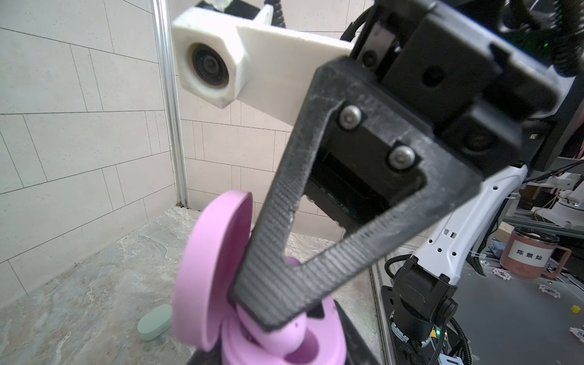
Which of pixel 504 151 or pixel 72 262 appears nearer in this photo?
pixel 504 151

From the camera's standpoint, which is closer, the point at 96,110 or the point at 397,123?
the point at 397,123

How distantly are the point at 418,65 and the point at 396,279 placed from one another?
401mm

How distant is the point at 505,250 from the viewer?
0.61 metres

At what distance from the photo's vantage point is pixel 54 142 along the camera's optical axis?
17.48 inches

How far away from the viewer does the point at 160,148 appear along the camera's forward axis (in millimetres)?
711

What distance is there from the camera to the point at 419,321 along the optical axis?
366mm

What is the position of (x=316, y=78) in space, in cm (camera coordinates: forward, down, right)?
(7.4, -3.8, 1.2)

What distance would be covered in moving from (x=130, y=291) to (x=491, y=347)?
746 mm

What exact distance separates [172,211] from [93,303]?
0.37 metres

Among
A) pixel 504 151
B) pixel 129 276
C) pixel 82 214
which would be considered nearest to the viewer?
pixel 504 151

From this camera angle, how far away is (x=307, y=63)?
0.10 m

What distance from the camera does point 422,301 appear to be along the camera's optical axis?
0.35 meters

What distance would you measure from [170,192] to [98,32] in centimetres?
47.1

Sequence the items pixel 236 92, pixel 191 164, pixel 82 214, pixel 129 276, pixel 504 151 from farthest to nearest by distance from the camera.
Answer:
pixel 191 164
pixel 82 214
pixel 129 276
pixel 236 92
pixel 504 151

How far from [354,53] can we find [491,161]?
0.06 meters

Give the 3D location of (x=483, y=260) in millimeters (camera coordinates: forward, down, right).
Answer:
(630, 201, 619)

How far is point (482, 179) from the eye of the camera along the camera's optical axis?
0.207 feet

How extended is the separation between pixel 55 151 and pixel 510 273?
120.2 cm

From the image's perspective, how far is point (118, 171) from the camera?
58.7 centimetres

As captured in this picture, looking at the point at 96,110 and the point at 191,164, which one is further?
the point at 191,164

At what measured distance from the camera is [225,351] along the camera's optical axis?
6.1 centimetres

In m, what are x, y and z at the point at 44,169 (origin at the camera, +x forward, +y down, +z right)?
(0.438, -0.044, -0.514)
